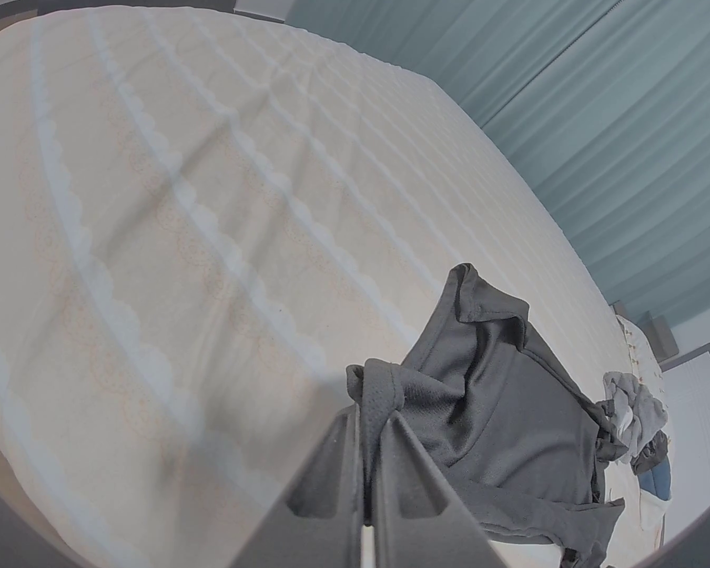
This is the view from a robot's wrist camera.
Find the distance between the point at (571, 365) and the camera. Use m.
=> 0.394
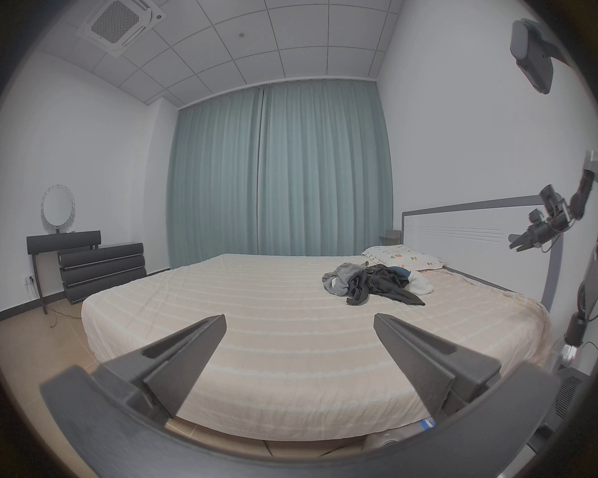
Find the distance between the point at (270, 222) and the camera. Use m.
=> 1.967
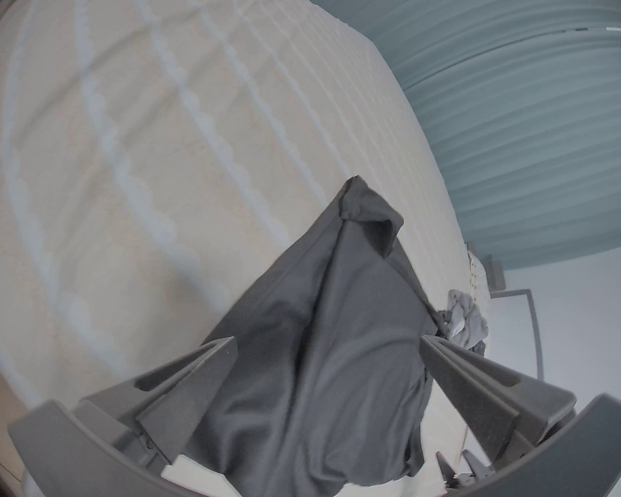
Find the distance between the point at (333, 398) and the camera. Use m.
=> 0.176
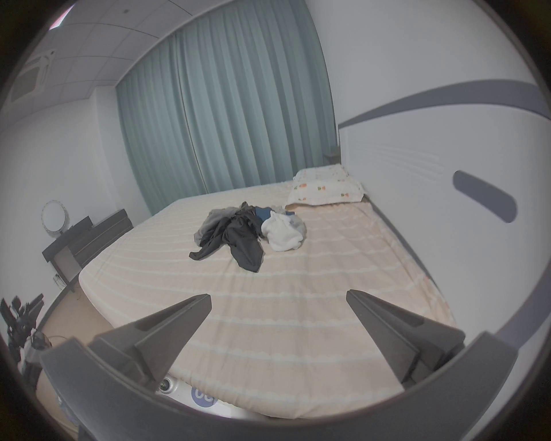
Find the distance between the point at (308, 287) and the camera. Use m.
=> 0.372
